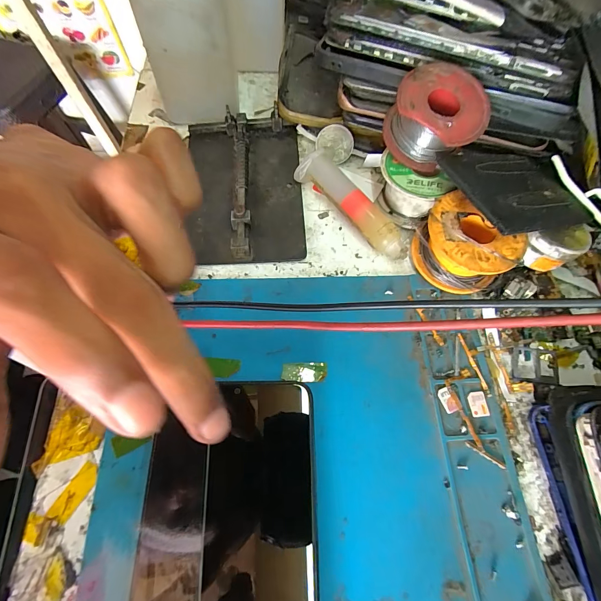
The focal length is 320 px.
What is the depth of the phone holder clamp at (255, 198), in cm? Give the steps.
Edges: (243, 113), (243, 263)
Real size: about 10.0 cm
Apparent size = 263 - 113 = 150 px
Distance = focal length * real size / apparent size = 320 * 10.0 / 150 = 21.3 cm
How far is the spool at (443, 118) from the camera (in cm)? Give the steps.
Edges: (386, 149), (476, 78)
Real size: about 6.7 cm
Apparent size = sqrt((476 - 386)^2 + (149 - 78)^2) = 115 px
Distance = focal length * real size / apparent size = 320 * 6.7 / 115 = 18.6 cm
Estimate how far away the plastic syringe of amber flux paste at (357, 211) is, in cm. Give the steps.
Edges: (303, 160), (407, 251)
Real size: about 8.8 cm
Apparent size = sqrt((407 - 303)^2 + (251 - 160)^2) = 138 px
Distance = focal length * real size / apparent size = 320 * 8.8 / 138 = 20.4 cm
